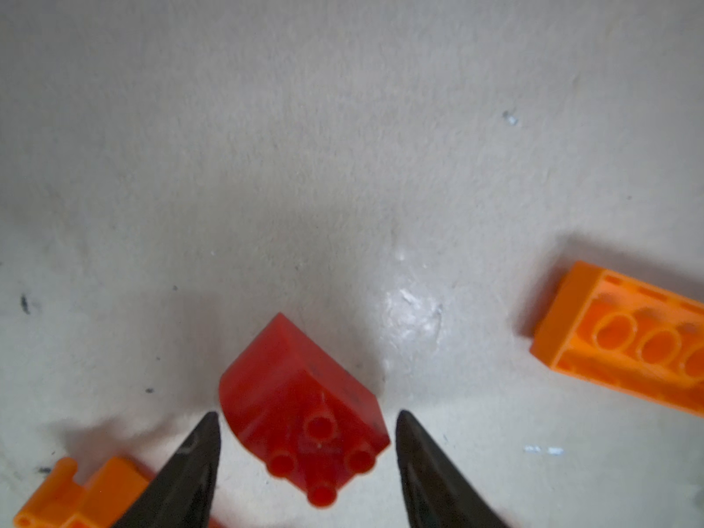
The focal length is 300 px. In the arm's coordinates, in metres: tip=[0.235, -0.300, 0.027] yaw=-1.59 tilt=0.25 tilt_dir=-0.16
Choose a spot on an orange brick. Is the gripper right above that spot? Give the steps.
Orange brick: pixel (621, 334)
Where the gripper would land: (309, 422)
Gap right in the picture ≈ 0.096 m
Gap up in the picture ≈ 0.028 m
Picture right, in the arm's axes = (cos(yaw), sin(yaw)) = (cos(-1.59), sin(-1.59)) = (-0.019, -1.000)
Picture up, in the arm's axes = (-sin(yaw), cos(yaw)) = (1.000, -0.019)
Move = gap right × picture right + gap up × picture up = 0.096 × (-0.019, -1.000) + 0.028 × (1.000, -0.019) = (0.026, -0.097) m
Target = tip + move = (0.235, -0.300) + (0.026, -0.097) = (0.261, -0.397) m
Length of the move = √(0.026² + (-0.097)²) = 0.100 m
Lined up (within 0.02 m)? 0.100 ≥ 0.02, so no
